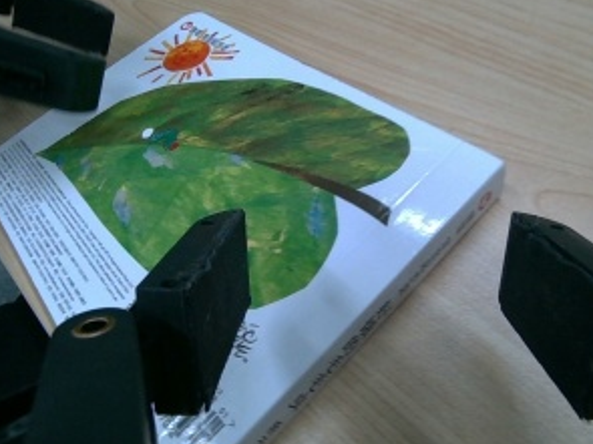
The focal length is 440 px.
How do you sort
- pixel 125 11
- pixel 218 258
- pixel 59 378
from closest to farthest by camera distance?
pixel 59 378 < pixel 218 258 < pixel 125 11

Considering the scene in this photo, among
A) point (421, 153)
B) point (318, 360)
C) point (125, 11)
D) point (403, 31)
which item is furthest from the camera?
point (125, 11)

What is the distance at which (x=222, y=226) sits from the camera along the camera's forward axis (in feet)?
0.28

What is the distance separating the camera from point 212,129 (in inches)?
6.81

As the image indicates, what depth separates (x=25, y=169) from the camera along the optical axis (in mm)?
190

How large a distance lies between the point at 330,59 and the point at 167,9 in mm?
119

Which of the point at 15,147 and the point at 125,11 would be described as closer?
the point at 15,147

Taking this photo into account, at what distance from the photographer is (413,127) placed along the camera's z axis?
146 millimetres

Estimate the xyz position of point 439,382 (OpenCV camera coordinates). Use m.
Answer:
(0.039, 0.043, 0.114)

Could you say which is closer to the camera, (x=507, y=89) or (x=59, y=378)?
(x=59, y=378)

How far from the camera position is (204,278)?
0.07 metres

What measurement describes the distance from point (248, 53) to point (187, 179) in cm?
7.6

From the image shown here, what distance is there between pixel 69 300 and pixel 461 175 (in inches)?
4.84

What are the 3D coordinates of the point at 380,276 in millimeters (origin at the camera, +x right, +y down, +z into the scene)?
(24, 15, 120)

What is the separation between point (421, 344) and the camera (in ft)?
0.40

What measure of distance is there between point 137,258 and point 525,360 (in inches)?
4.44

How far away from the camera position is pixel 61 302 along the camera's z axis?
13.6 centimetres

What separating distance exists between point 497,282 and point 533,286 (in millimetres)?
49

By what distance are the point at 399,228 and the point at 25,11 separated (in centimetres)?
20.7

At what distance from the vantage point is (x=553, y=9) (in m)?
0.18

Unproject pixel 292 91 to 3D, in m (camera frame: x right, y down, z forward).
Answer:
(-0.001, -0.052, 0.175)

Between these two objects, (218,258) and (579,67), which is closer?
(218,258)

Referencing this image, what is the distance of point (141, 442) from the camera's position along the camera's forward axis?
0.04 meters
